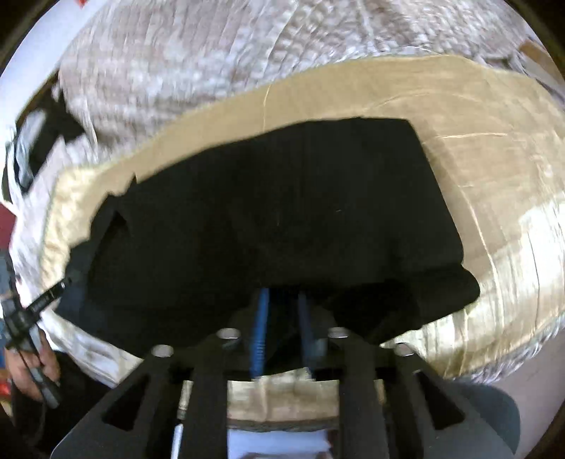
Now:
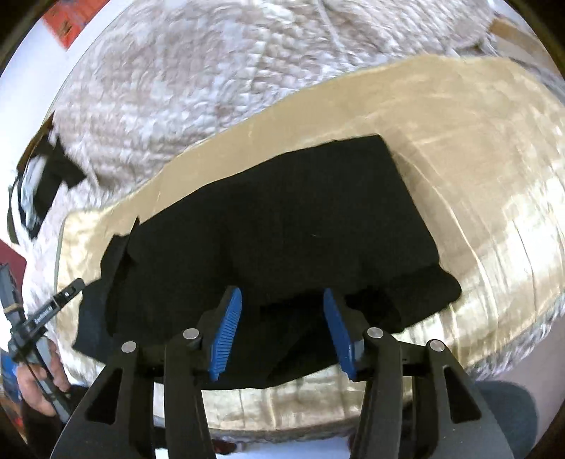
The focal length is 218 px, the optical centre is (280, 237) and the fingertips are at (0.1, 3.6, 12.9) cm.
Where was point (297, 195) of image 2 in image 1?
[317, 167]
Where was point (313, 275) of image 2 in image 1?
[328, 259]
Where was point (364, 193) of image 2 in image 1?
[391, 176]
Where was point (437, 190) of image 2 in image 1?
[460, 188]
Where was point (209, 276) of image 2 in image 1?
[210, 247]
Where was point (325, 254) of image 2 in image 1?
[344, 235]
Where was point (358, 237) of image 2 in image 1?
[383, 222]
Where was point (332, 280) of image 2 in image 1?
[349, 266]
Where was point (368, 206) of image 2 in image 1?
[395, 190]
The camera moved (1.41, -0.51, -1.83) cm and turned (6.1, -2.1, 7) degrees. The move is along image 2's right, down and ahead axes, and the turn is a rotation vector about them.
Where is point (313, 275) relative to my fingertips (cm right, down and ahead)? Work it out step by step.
In image 1: (328, 259)
Lens distortion: small
Without the rotation = (328, 259) rotated by (-6.1, 2.1, -7) degrees = (341, 276)
Disparity in x = 341 − 313 = 28 px
Pixels from centre = 341 − 280 = 61 px
Depth = (focal length × move right − pixels from centre × move ahead) / disparity = (218 × 1.41 − 61 × (-1.83)) / 28 = (307.38 − (-111.63)) / 28 = 419.01 / 28 = 15.0 cm
Right of the camera = (x − centre x) × depth / focal length = (313 − 280) × 15.0 / 218 = 2.3 cm
Down from the camera = (y − centre y) × depth / focal length = (275 − 237) × 15.0 / 218 = 2.6 cm
From the fingertips = (right, down, depth) − fingertips = (2.3, 2.6, 15.0) − (0.1, 3.6, 12.9) = (2.2, -1.0, 2.1) cm
Between the fingers? no
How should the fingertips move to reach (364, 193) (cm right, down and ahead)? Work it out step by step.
In image 1: (391, 176)
Lens distortion: too large to triangulate
Estimated depth ≈ 15.4 cm
Right of the camera ≈ 6.3 cm
Down from the camera ≈ -3.3 cm
From the fingertips = (right, down, depth) − fingertips = (6.3, -3.3, 15.4) − (0.1, 3.6, 12.9) = (6.2, -6.9, 2.5) cm
Between the fingers? no
